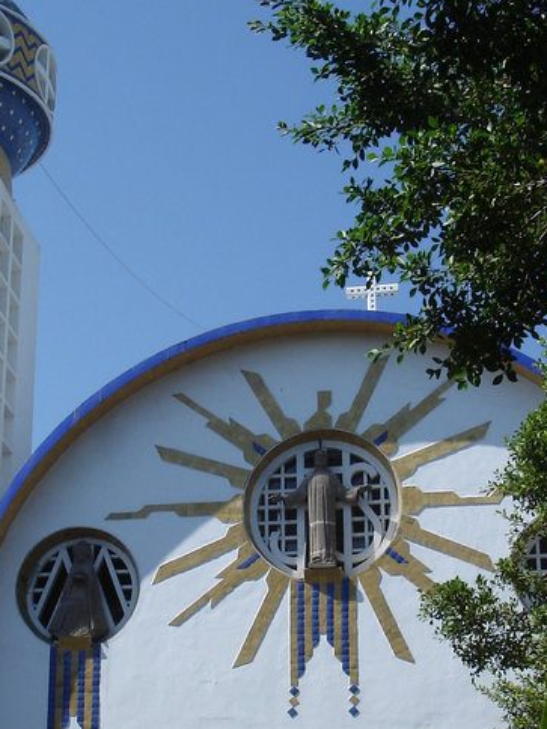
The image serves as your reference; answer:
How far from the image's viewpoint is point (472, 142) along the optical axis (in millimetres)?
9322

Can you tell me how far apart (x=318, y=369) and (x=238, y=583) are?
2.78 meters

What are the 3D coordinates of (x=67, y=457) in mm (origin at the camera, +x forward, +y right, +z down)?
(18926, -2469, 1107)

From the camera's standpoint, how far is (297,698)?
17263 millimetres

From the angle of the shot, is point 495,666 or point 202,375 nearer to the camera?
point 495,666

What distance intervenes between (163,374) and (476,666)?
259 inches

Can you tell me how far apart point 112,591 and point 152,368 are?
8.86 ft

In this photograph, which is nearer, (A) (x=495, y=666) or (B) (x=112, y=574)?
(A) (x=495, y=666)

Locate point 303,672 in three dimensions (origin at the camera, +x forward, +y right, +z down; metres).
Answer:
(17.36, 0.33, 3.38)

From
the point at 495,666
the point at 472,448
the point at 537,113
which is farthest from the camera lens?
the point at 472,448

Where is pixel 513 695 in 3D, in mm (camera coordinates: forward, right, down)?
(13700, 2057, 2843)

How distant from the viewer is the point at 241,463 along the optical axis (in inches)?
729

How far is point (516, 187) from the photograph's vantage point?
9117 mm

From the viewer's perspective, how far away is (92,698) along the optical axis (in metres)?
17.5

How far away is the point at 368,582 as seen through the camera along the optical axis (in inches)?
698

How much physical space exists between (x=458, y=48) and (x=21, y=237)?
13.9 m

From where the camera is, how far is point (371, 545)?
18.1 m

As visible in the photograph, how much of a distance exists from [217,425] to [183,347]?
3.37ft

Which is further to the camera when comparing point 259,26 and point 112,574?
point 112,574

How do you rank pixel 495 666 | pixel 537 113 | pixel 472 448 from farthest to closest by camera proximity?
pixel 472 448 > pixel 495 666 > pixel 537 113

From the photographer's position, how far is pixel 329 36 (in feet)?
32.4

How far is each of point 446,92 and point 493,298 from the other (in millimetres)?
1412

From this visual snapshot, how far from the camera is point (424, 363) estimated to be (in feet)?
61.2
